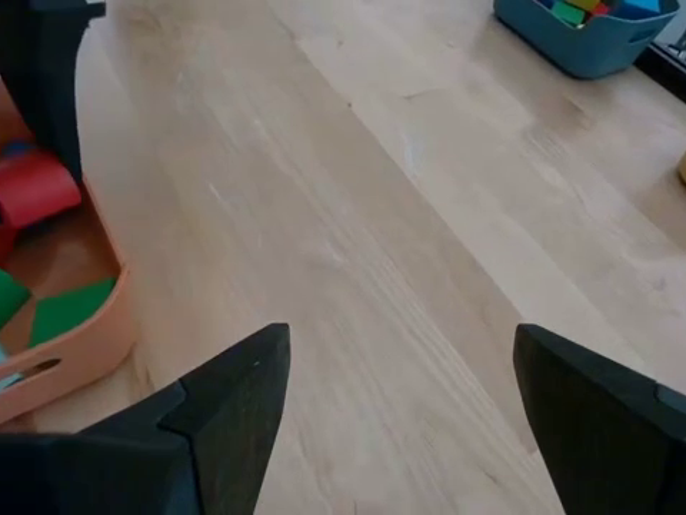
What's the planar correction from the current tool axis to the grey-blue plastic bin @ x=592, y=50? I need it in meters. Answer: Right: 0.184 m and up: 0.083 m.
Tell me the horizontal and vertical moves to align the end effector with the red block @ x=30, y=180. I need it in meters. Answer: Left: 0.151 m and up: 0.018 m.
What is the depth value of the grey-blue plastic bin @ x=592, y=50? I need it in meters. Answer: ~0.390 m.
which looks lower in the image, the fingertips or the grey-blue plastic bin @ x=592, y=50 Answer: The fingertips.
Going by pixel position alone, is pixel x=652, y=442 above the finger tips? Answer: No.
